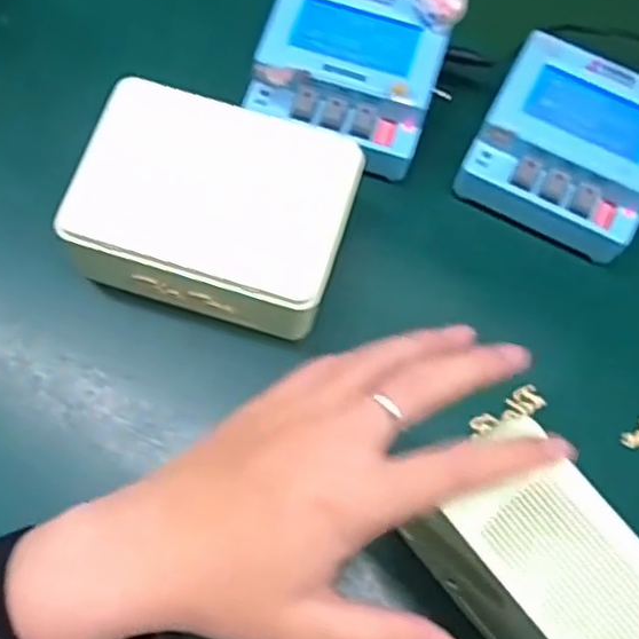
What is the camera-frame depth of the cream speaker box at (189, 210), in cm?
40.6
